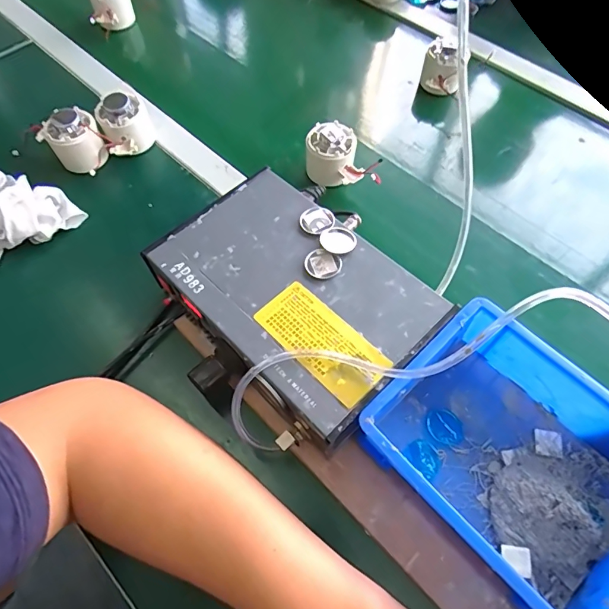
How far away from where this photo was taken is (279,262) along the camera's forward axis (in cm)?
37.6

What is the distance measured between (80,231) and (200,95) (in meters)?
1.207

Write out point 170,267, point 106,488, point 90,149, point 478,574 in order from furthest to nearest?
point 90,149
point 170,267
point 478,574
point 106,488

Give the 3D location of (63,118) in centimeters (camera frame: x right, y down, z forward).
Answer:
(-26.6, -20.5, 47.5)

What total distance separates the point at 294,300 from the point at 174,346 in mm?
137

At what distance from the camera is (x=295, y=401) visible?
31.5cm

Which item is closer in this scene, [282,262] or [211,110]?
[282,262]

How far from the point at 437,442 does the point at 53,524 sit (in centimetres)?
28.3

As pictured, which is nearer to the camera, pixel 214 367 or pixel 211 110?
pixel 214 367

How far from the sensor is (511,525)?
0.319m

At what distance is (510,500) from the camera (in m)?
0.323

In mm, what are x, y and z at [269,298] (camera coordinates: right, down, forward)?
(-29, -5, 360)

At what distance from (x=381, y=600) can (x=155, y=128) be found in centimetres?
52.7

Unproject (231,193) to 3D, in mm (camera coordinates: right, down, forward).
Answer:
(-70, -108, 416)

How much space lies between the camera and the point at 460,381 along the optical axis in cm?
37.7

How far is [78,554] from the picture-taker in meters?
0.440

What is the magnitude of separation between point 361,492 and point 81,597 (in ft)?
0.993

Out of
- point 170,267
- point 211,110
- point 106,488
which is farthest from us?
point 211,110

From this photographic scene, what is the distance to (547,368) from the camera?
332 millimetres

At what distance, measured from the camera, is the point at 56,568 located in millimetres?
436

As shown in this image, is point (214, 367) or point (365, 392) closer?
point (365, 392)

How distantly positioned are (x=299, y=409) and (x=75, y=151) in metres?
0.388

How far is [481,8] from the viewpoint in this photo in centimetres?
67.7
